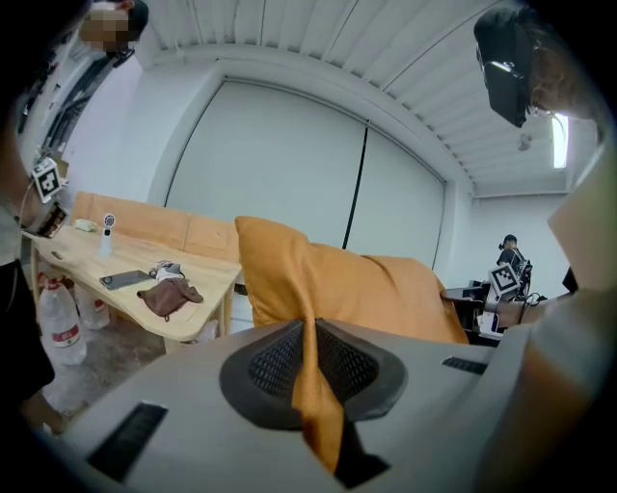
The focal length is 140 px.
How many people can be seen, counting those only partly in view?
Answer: Three people can be seen.
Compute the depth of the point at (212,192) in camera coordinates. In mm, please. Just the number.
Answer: 1066
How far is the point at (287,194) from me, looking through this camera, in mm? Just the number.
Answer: 1231
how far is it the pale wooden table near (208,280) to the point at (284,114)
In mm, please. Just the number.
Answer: 1610
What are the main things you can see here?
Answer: Orange cloth, wooden table, brown cloth, small white fan-like device, plastic bottles, people, black-and-white marker cubes
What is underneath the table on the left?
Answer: Large clear plastic bottles are on the floor under the table.
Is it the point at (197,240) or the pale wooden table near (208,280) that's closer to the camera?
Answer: pale wooden table near (208,280)
